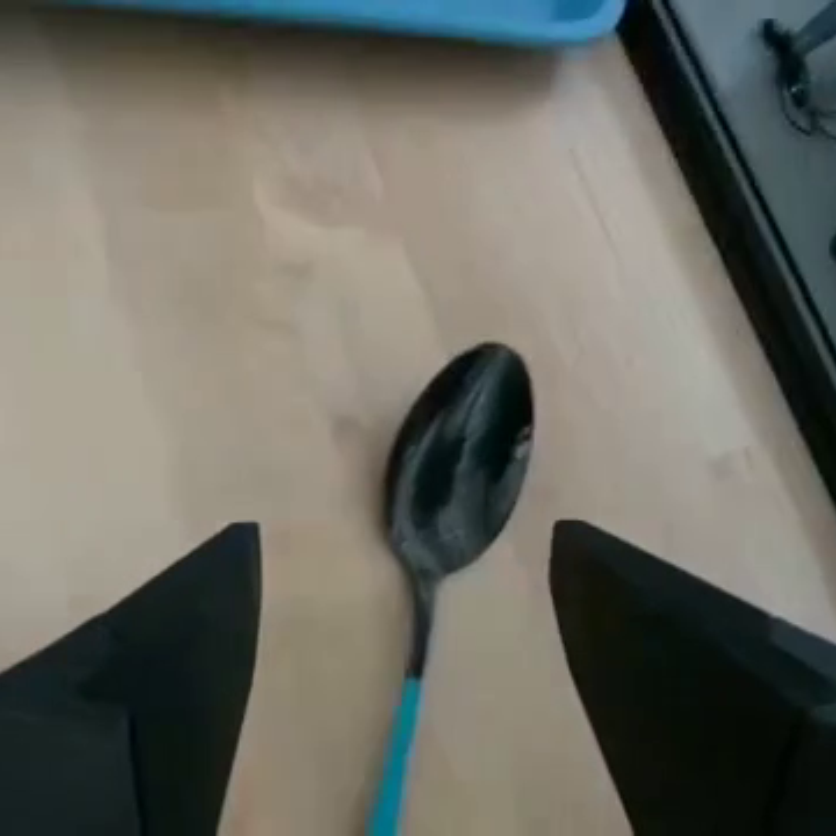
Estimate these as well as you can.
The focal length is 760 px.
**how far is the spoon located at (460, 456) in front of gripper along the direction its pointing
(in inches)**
About 3.1 inches

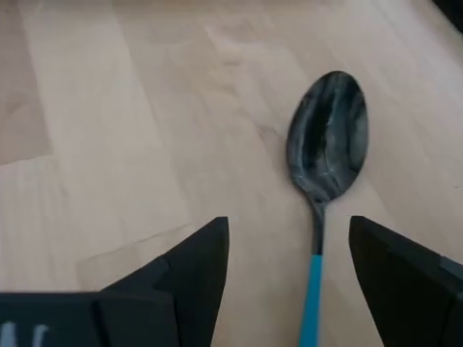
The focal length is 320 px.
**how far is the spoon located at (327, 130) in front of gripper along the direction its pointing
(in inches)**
About 1.7 inches

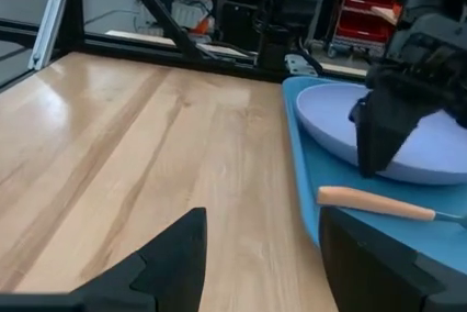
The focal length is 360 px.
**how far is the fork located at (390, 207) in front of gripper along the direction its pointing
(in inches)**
About 7.5 inches

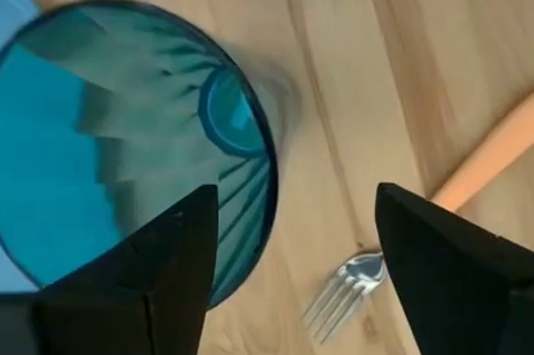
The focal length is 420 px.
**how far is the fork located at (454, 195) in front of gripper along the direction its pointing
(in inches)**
About 4.9 inches

